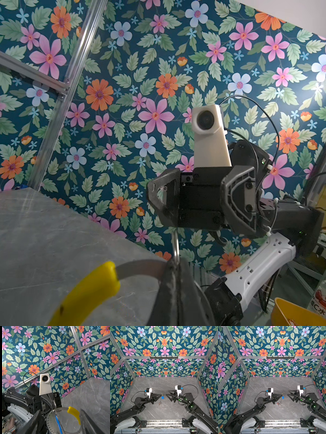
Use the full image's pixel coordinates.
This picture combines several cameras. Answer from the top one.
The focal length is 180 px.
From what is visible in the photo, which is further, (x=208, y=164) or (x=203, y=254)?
(x=203, y=254)

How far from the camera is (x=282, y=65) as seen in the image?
642 mm

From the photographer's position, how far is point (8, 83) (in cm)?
59.0

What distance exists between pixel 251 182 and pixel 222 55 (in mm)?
645

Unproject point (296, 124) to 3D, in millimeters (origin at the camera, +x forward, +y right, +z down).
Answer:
(643, 503, -136)

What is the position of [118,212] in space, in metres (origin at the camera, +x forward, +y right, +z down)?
(0.785, -0.186, 0.197)

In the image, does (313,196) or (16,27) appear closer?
(16,27)

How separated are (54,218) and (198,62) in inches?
29.17

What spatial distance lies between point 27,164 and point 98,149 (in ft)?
0.896

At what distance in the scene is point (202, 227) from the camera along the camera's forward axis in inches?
8.25

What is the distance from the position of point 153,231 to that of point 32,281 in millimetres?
418

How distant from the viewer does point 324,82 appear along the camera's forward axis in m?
0.620

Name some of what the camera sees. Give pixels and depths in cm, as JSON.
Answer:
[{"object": "yellow bowl", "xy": [295, 313], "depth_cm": 59.6}]

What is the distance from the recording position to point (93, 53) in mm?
778

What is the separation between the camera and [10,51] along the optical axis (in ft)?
1.832

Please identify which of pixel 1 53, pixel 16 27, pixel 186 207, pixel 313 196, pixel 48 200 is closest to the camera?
pixel 186 207

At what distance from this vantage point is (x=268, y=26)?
0.646m

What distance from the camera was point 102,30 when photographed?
767 mm
